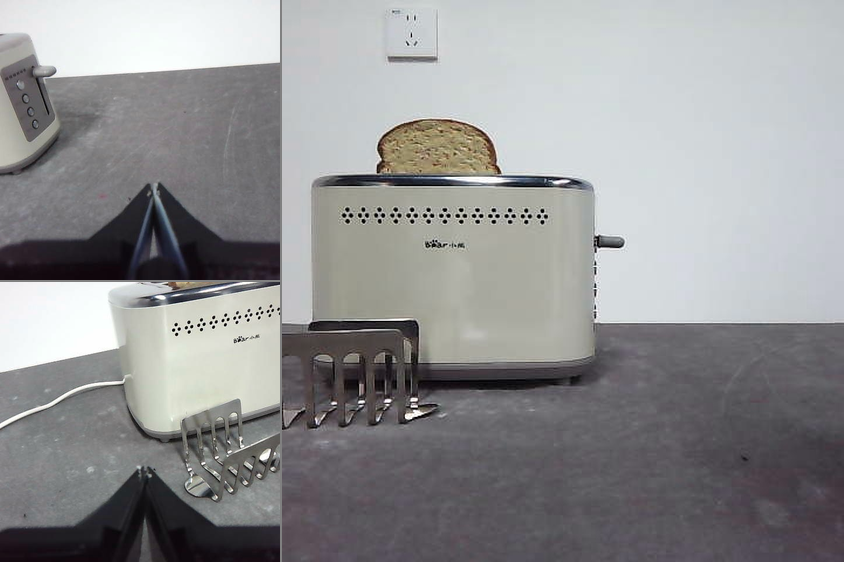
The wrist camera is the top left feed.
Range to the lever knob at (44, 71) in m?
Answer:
0.383
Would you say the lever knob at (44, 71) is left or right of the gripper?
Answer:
left
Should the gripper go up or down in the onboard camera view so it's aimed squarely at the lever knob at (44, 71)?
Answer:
up
